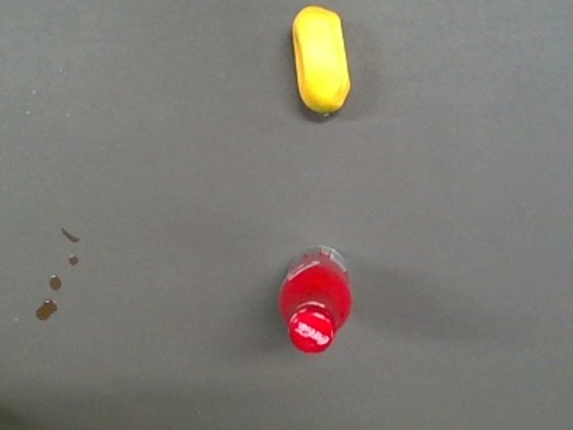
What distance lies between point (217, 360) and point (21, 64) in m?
0.315

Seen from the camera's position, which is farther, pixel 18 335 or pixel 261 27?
pixel 18 335

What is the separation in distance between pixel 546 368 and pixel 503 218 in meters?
0.142

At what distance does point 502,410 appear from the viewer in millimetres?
547

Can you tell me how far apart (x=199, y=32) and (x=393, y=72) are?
6.69 inches

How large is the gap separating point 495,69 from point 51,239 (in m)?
0.419

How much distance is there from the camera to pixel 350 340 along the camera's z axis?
0.550 metres

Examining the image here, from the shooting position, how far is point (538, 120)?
0.525 m

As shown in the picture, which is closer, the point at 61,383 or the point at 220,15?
the point at 220,15

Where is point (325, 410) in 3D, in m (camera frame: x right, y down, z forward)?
(0.036, 0.180, 0.557)

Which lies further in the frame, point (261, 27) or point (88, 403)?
point (88, 403)

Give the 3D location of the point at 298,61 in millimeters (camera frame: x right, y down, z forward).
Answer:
(10, -124, 503)

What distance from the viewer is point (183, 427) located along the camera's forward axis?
1.854ft

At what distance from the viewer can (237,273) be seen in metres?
0.550

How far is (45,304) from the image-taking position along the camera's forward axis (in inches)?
22.17

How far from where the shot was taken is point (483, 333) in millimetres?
543

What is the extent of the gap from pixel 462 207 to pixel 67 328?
1.226ft

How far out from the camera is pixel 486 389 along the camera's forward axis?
547mm

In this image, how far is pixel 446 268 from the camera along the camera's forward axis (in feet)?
1.770

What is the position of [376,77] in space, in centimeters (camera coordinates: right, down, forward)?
(7.7, -11.8, 53.0)

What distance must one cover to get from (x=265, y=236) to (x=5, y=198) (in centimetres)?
23.8
